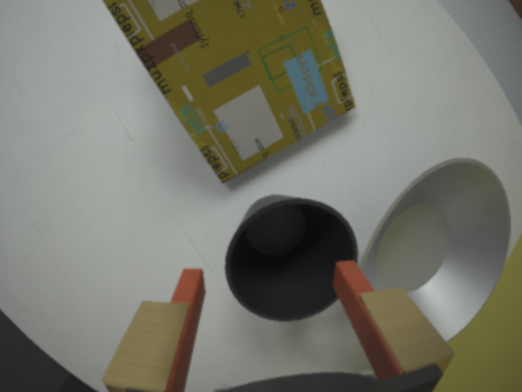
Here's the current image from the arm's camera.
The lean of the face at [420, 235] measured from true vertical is 90 deg.
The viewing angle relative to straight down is 12 deg.
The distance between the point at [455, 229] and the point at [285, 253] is 8.0 in.
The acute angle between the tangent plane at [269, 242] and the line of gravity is 90 deg.
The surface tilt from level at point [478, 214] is 50 deg.
